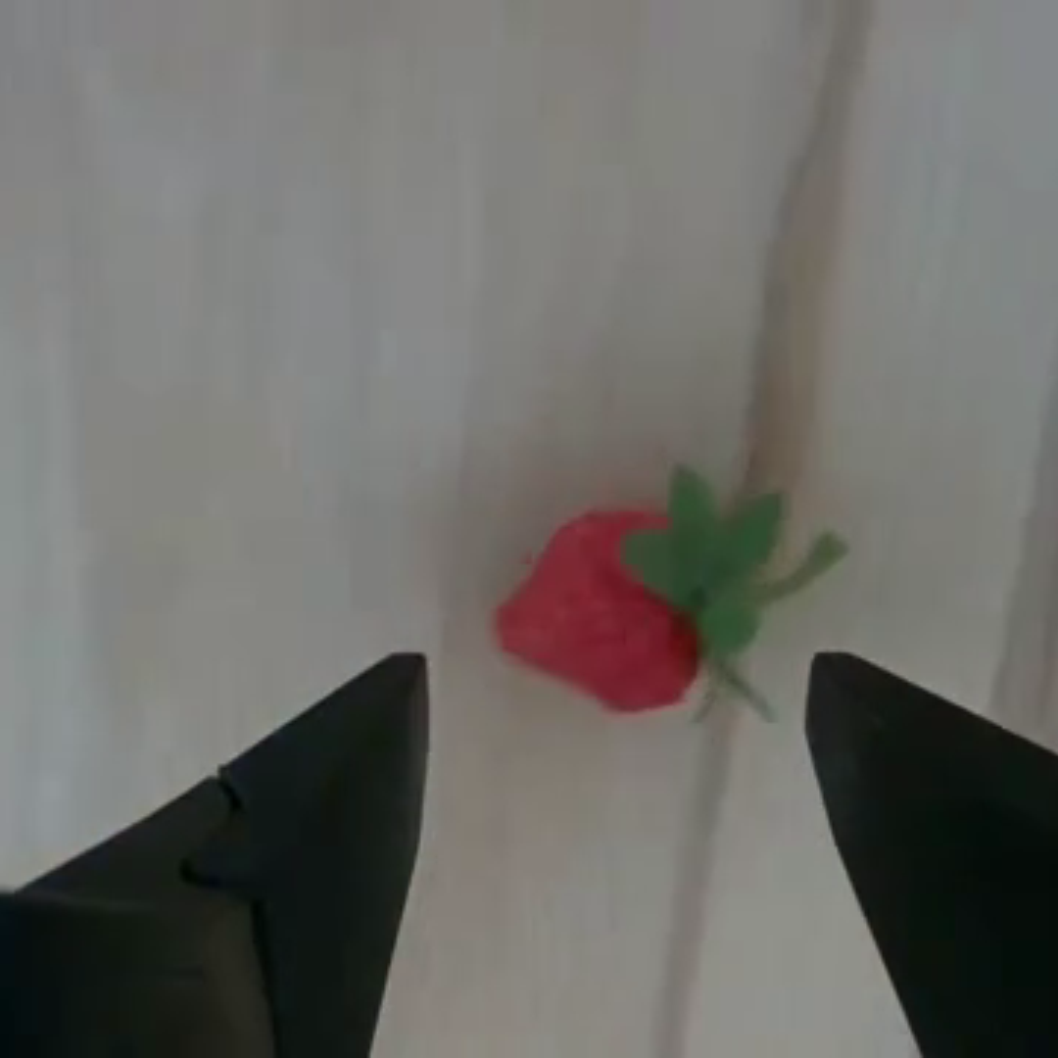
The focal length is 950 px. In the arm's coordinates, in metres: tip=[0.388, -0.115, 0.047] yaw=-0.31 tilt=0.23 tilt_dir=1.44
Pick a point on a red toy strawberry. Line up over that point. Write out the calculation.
Red toy strawberry: at (639, 601)
Spot straight below the gripper: (615, 628)
Gap right in the picture ≈ 0.004 m
Gap up in the picture ≈ 0.004 m
Picture right, in the arm's axes = (cos(yaw), sin(yaw)) = (cos(-0.31), sin(-0.31)) = (0.952, -0.305)
Picture up, in the arm's axes = (-sin(yaw), cos(yaw)) = (0.305, 0.952)
Move = gap right × picture right + gap up × picture up = 0.004 × (0.952, -0.305) + 0.004 × (0.305, 0.952) = (0.005, 0.003) m
New position = tip + move = (0.388, -0.115) + (0.005, 0.003) = (0.393, -0.112) m
Length of the move = √(0.005² + 0.003²) = 0.006 m
Lined up already (within 0.02 m)? 0.006 < 0.02, so yes
